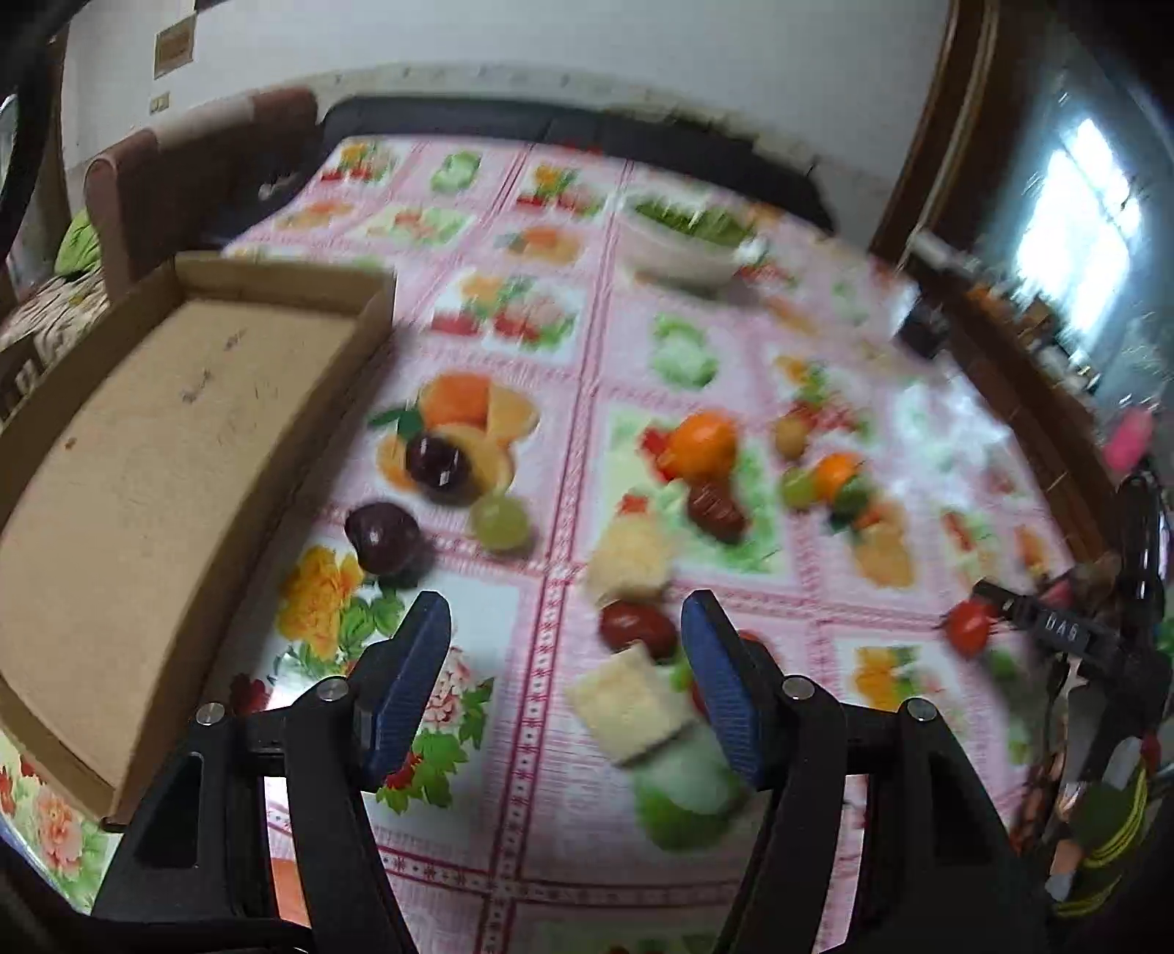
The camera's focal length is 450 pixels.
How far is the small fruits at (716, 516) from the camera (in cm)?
20.5
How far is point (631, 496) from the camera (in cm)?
21.0
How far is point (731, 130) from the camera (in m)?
1.205
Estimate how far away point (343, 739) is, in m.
0.062
